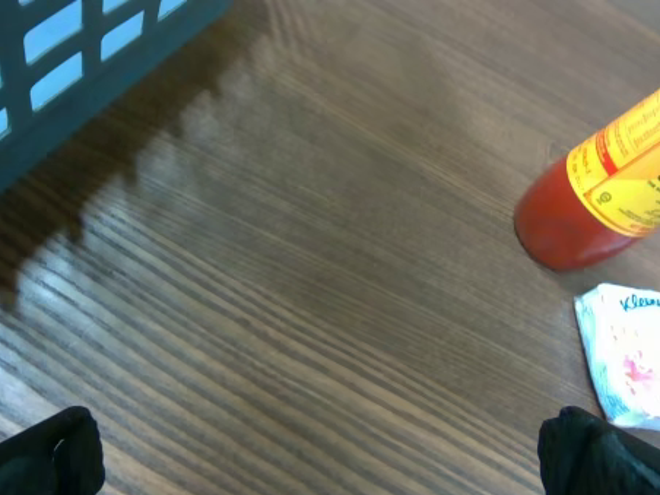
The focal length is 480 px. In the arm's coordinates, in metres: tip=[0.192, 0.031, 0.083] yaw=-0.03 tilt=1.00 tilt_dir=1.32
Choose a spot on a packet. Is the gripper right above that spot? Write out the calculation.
Packet: at (653, 381)
Spot straight below the gripper: (241, 474)
Error right in the picture: about 0.197 m
Error up in the picture: about 0.045 m
Picture right, in the arm's axes = (cos(yaw), sin(yaw)) = (cos(-0.03), sin(-0.03)) = (1.000, -0.030)
Picture up, in the arm's axes = (-sin(yaw), cos(yaw)) = (0.030, 1.000)
Move = error right * picture right + error up * picture up = 0.197 * (1.000, -0.030) + 0.045 * (0.030, 1.000) = (0.198, 0.039) m
Target = tip + move = (0.192, 0.031) + (0.198, 0.039) = (0.390, 0.070) m
Length of the move = sqrt(0.198^2 + 0.039^2) = 0.202 m
Lined up (within 0.02 m)? 0.202 >= 0.02, so no
